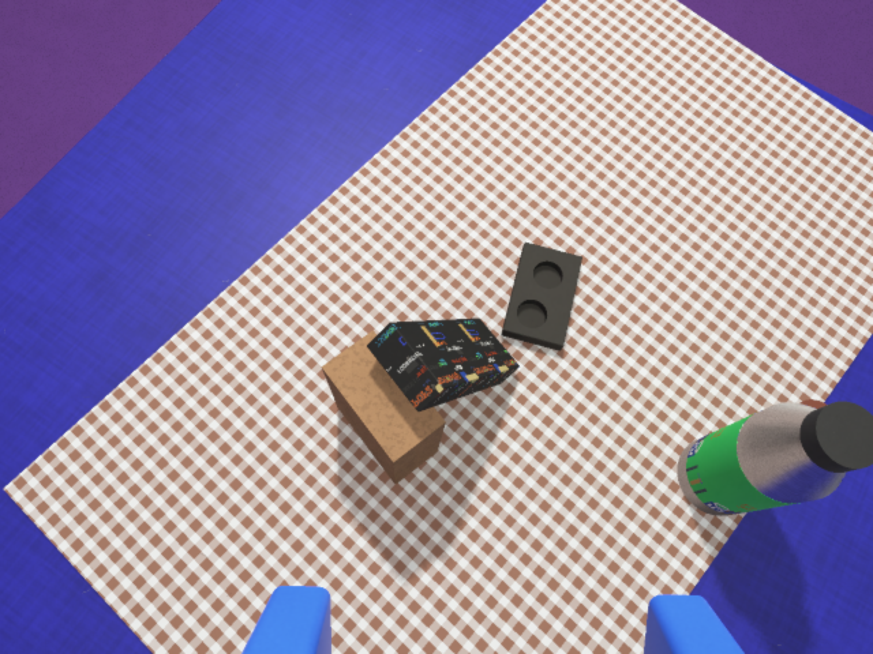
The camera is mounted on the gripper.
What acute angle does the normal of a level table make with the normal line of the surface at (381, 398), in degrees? 0 deg.
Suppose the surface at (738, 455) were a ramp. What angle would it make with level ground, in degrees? 90 deg.
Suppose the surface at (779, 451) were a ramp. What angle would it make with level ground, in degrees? 67 deg.
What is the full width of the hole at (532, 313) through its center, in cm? 2.0 cm.
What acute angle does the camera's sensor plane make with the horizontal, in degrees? 20 deg.
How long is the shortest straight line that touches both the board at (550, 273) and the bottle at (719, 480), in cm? 9.9 cm.
